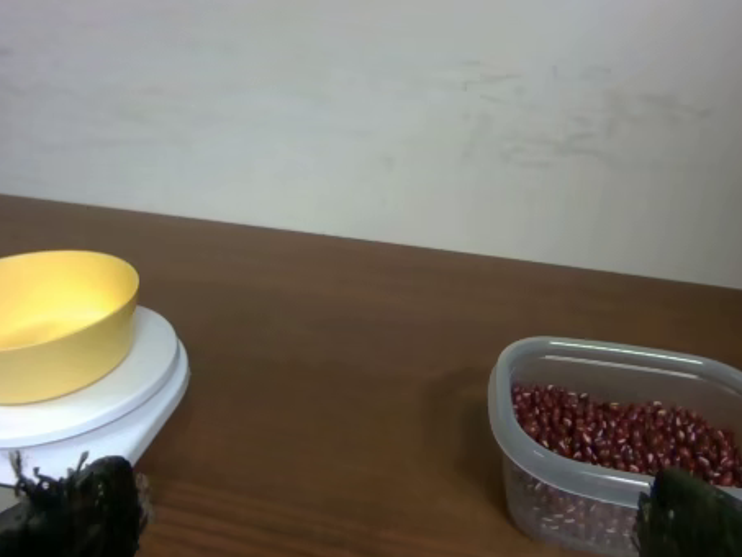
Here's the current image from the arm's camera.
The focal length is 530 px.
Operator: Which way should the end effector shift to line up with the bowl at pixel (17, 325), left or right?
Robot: left
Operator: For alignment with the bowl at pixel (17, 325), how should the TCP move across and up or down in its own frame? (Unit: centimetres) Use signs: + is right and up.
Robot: -25.6, -9.5
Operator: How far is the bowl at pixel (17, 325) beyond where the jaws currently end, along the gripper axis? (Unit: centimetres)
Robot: 23.9
